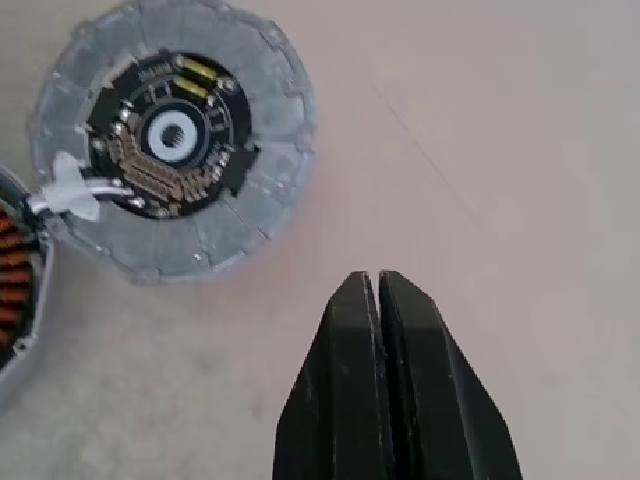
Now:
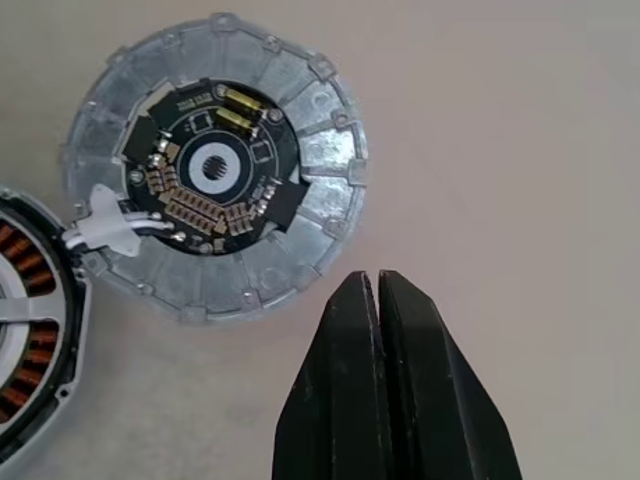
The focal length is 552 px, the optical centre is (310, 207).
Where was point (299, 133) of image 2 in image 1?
[251, 100]
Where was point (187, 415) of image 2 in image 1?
[155, 364]
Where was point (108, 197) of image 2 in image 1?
[70, 164]
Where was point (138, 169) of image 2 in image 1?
[101, 138]
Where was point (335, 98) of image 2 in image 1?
[286, 65]
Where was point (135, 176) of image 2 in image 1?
[98, 144]
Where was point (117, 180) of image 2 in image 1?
[80, 148]
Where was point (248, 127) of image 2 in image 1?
[204, 96]
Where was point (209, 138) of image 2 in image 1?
[168, 107]
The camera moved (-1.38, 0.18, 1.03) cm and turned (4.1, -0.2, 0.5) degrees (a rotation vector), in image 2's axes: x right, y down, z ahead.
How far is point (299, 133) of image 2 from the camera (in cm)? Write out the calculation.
Match in image 1: (251, 100)
Lens distortion: small
Without the rotation = (251, 100) rotated by (-4.1, 0.2, -0.5) degrees = (253, 141)
Disparity in x = 253 - 299 = -46 px
Pixels from centre = 253 - 310 = -57 px
Depth = (focal length * move right - pixels from centre * move ahead) / disparity = (552 * (-1.38) - (-57) * 1.03) / (-46) = (-761.76 - (-58.71)) / (-46) = -703.05 / (-46) = 15.3 cm
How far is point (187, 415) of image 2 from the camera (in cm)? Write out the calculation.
Match in image 1: (155, 364)
Lens distortion: small
Without the rotation = (155, 364) rotated by (-4.1, 0.2, -0.5) degrees = (155, 409)
Disparity in x = 155 - 187 = -32 px
Pixels from centre = 155 - 310 = -155 px
Depth = (focal length * move right - pixels from centre * move ahead) / disparity = (552 * (-1.38) - (-155) * 1.03) / (-32) = (-761.76 - (-159.65)) / (-32) = -602.11 / (-32) = 18.8 cm
